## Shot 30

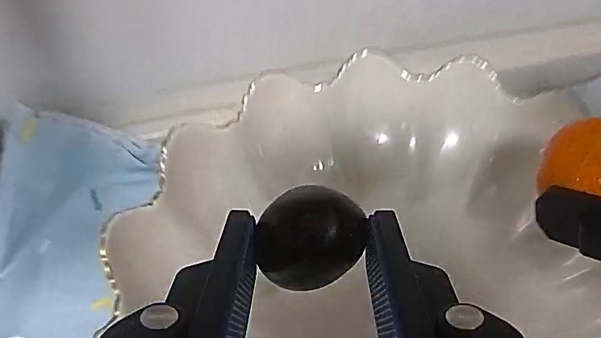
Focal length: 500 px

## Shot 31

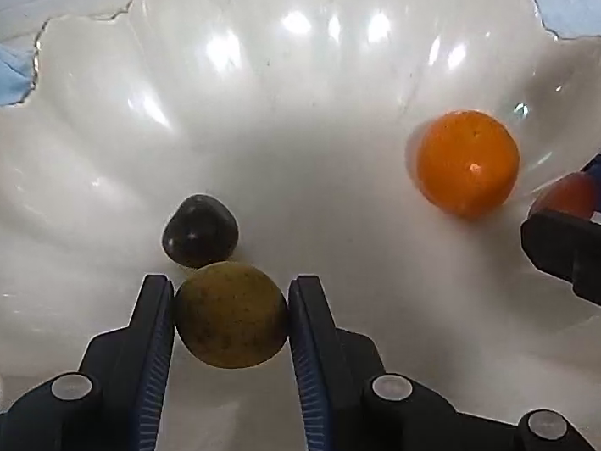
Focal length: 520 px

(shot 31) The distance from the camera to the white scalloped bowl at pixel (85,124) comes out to 22.0 cm.
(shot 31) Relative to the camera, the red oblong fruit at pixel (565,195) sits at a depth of 12.8 cm.
